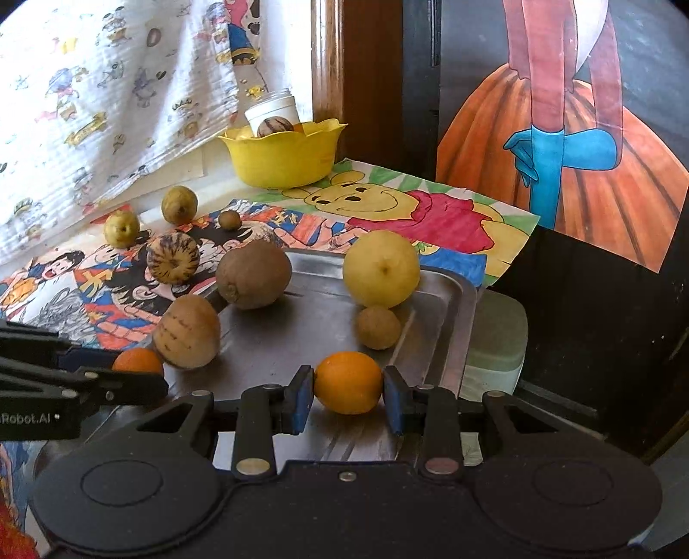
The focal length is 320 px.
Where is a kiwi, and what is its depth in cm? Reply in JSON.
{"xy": [379, 329], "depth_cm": 19.1}
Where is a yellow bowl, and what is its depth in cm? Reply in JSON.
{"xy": [280, 160], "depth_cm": 42.9}
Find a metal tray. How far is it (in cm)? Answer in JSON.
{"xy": [264, 346], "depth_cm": 20.7}
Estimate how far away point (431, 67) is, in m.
0.571
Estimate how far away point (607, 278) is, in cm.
55.1
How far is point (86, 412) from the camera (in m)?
0.097
